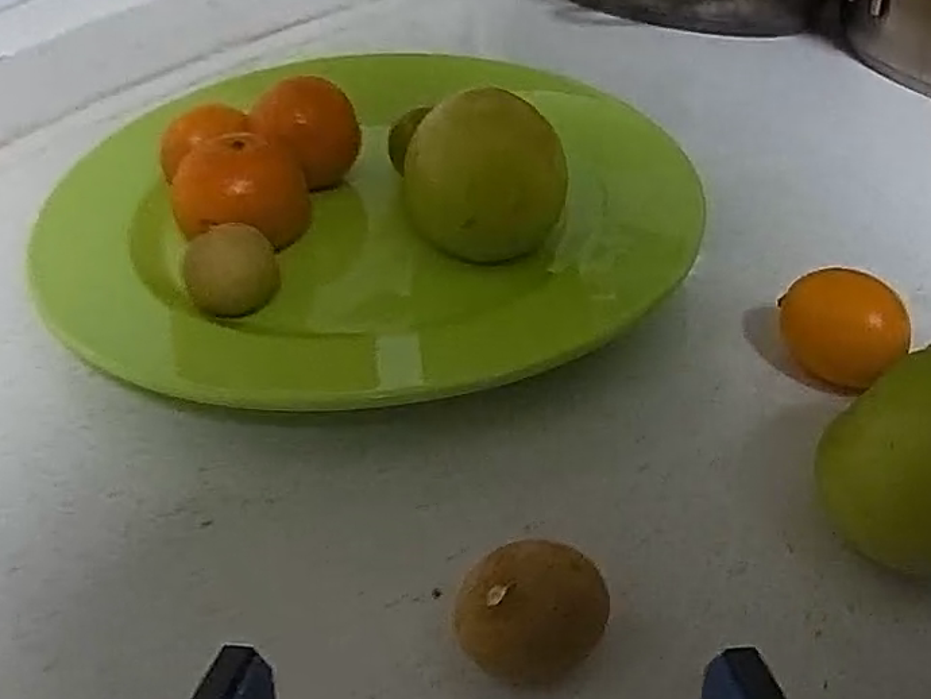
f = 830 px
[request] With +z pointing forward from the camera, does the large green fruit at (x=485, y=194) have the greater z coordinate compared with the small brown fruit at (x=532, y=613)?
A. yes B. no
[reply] A.
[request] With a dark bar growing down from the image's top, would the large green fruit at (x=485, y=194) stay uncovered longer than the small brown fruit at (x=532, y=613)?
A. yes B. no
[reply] B.
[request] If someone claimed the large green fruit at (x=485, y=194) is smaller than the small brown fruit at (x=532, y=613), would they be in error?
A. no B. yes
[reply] B.
